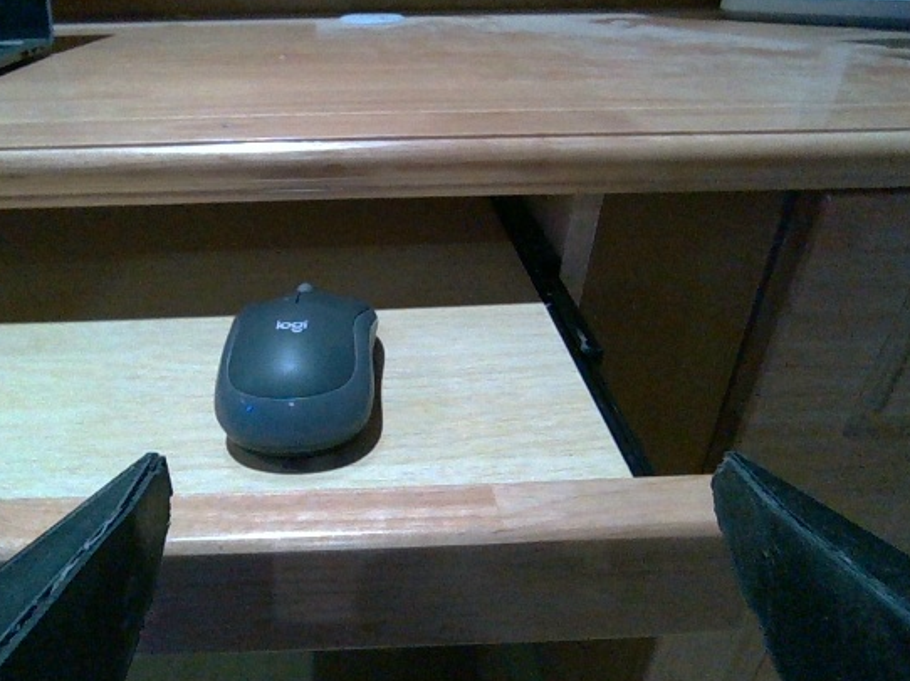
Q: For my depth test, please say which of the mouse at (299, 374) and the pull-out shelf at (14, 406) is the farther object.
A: The pull-out shelf.
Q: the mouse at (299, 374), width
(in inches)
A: 2.2 in.
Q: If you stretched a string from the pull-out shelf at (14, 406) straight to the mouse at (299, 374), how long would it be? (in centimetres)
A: 12.4 cm.
